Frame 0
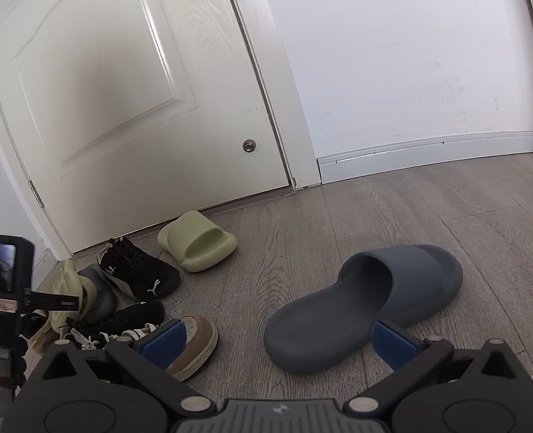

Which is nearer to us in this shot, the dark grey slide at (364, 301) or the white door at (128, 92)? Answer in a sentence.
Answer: From the camera's viewpoint, the closer of the dark grey slide at (364, 301) and the white door at (128, 92) is the dark grey slide.
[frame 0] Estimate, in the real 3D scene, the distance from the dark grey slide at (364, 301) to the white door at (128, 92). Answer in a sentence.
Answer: The straight-line distance between the dark grey slide at (364, 301) and the white door at (128, 92) is 65.5 centimeters.
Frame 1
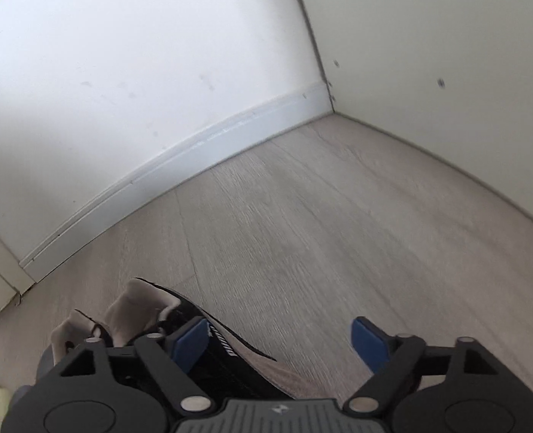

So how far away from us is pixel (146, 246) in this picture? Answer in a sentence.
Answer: From where the picture was taken, pixel (146, 246) is about 39.4 centimeters away.
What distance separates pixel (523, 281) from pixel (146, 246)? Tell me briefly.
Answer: Straight-line distance, pixel (523, 281) to pixel (146, 246): 47.0 centimeters.
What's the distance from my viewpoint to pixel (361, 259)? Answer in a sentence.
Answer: From where the picture was taken, pixel (361, 259) is about 25.6 centimeters away.
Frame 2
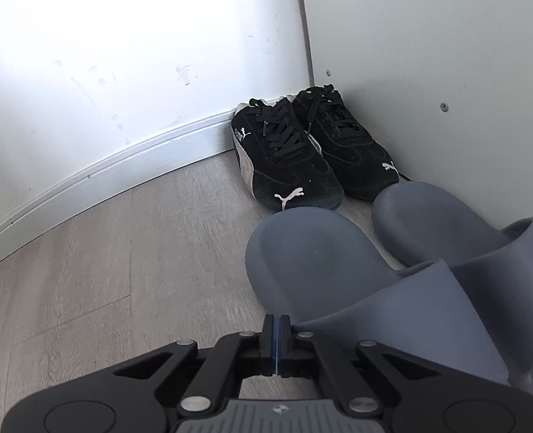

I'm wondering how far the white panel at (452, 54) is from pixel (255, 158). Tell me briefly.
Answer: Straight-line distance, pixel (255, 158) to the white panel at (452, 54): 24.7 centimeters.
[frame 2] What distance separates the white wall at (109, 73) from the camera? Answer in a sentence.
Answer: The range from the camera to the white wall at (109, 73) is 35.9 centimeters.
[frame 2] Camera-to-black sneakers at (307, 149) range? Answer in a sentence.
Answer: From the lens, the black sneakers at (307, 149) are about 31.6 centimeters away.
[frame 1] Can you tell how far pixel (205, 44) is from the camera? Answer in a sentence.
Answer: From where the picture was taken, pixel (205, 44) is about 41.7 centimeters away.
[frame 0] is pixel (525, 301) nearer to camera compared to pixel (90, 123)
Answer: yes
